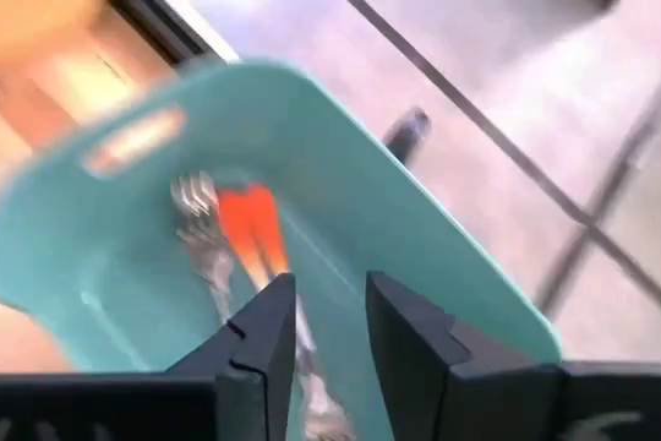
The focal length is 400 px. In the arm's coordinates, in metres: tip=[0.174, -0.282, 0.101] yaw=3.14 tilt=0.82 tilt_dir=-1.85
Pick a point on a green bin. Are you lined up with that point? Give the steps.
Green bin: at (409, 233)
Where the gripper would land if it went straight down: (256, 338)
Offset right in the image ≈ 0.062 m
Offset up in the image ≈ 0.045 m
Image right, in the arm's axes = (cos(yaw), sin(yaw)) = (cos(3.14), sin(3.14)) = (-1.000, 0.002)
Image up, in the arm's axes = (-sin(yaw), cos(yaw)) = (-0.002, -1.000)
Move = offset right * image right + offset up * image up = 0.062 * (-1.000, 0.002) + 0.045 * (-0.002, -1.000) = (-0.062, -0.045) m
New position = tip + move = (0.174, -0.282) + (-0.062, -0.045) = (0.112, -0.327) m
Length of the move = sqrt((-0.062)^2 + (-0.045)^2) = 0.077 m
Lined up (within 0.02 m)? 0.077 >= 0.02, so no
